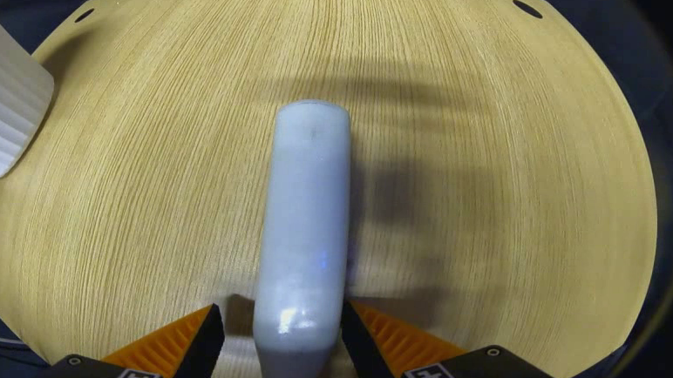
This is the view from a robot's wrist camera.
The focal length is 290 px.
Camera-to-spot at pixel <511, 168> range? Measure in m. Round it. Tell me briefly.
=> Its depth is about 0.15 meters.
Estimate the extra distance from the camera to the spot at pixel <131, 302> compared with the spot at pixel <435, 348>. Measure in m. Round it. Tell me briefly.
=> Looks like 0.03 meters.
Is the spot at pixel <248, 343> at less than 0.08 meters from the camera?
=> No.
what depth is the spot at pixel <418, 270> at
Measure in m. Round it. Tell me briefly.
=> Roughly 0.13 meters.
